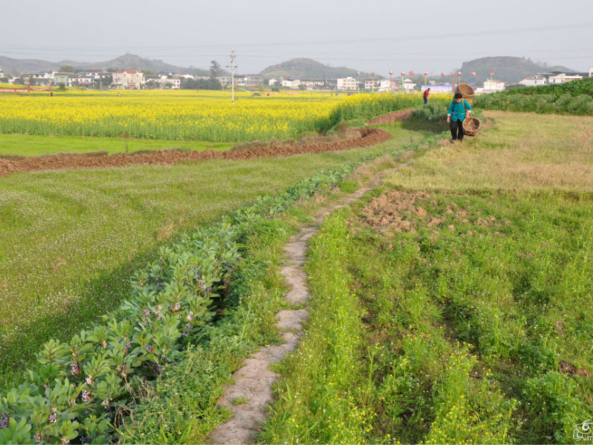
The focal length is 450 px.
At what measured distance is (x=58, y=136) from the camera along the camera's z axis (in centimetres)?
2290

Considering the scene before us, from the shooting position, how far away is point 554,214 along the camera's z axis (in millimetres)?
7586

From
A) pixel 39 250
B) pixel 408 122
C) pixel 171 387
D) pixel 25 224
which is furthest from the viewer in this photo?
pixel 408 122

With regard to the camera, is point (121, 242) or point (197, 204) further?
point (197, 204)

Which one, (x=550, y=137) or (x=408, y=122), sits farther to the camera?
(x=408, y=122)

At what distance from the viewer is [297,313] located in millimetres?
4805

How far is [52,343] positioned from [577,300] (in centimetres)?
512

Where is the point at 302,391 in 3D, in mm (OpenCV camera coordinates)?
(49, 1287, 3453)

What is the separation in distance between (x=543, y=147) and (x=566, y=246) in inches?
360

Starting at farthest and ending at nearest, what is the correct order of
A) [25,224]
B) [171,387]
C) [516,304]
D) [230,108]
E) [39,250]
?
[230,108] → [25,224] → [39,250] → [516,304] → [171,387]

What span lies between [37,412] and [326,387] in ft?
6.16

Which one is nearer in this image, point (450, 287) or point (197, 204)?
point (450, 287)

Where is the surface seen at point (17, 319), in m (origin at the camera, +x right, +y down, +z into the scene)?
(-3.37, 1.16, 5.54)

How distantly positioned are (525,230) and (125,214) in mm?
7477

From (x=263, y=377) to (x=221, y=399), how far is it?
0.42 metres

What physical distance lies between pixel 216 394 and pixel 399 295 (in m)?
2.67

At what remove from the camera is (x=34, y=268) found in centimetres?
681

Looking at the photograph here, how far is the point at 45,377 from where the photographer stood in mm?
3155

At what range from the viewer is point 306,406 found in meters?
3.33

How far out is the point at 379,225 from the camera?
757cm

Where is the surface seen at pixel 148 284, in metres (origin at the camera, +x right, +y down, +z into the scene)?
(-1.63, 0.69, 5.05)

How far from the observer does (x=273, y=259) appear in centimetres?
600

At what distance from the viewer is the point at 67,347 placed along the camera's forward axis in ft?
10.8
